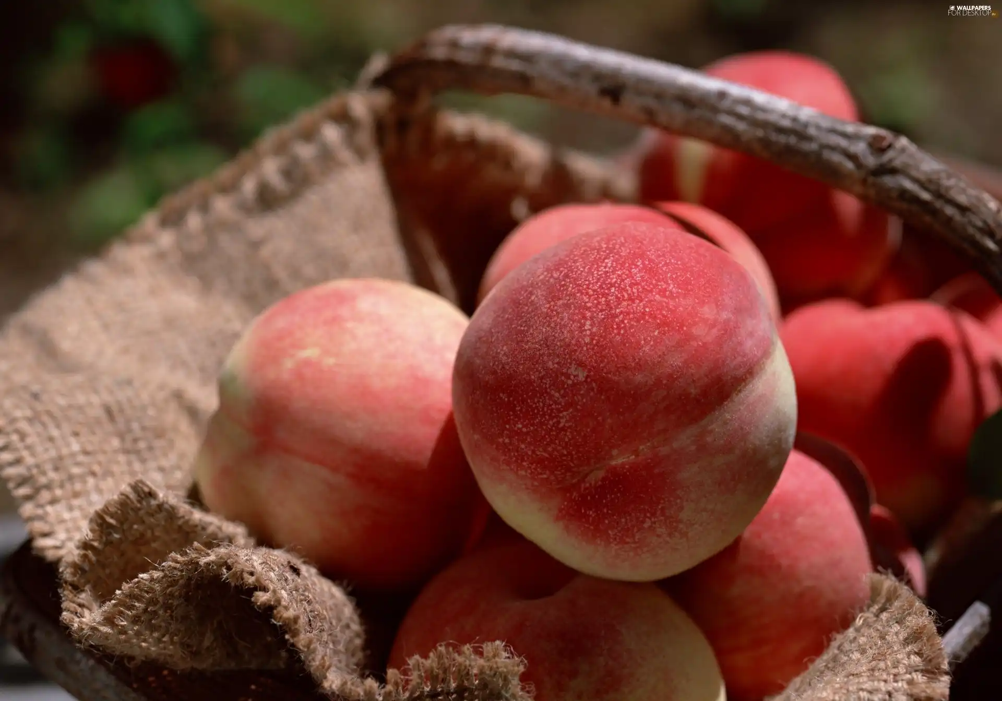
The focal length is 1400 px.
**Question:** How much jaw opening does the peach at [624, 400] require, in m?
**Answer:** 0.072 m

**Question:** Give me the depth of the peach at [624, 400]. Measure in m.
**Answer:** 0.281 m

